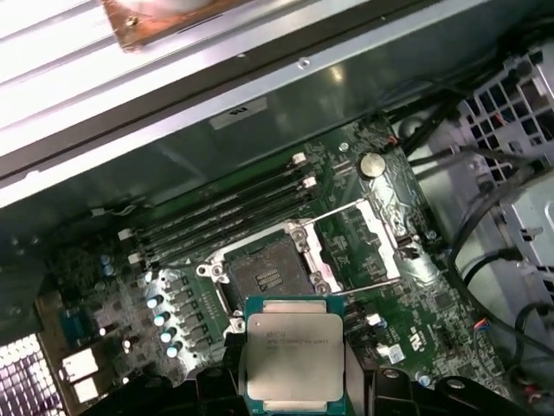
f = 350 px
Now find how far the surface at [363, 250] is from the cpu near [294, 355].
14.7 centimetres
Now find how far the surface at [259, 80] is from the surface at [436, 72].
18.0 centimetres
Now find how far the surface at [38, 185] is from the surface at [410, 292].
25.8 centimetres
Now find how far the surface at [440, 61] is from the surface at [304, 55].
14.7 centimetres
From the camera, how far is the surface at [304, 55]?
13.4 centimetres
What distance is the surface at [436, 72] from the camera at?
25.2 centimetres
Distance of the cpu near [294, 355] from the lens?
14.9 centimetres
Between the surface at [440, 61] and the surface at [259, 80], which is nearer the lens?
the surface at [259, 80]
